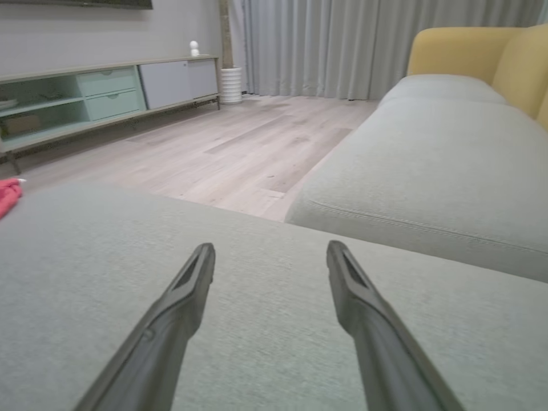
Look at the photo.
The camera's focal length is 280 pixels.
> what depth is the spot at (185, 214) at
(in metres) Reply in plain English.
Estimated at 0.38 m.
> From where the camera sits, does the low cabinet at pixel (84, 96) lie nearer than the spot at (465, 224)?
No.
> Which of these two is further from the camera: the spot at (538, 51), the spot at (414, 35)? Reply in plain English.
It would be the spot at (414, 35).
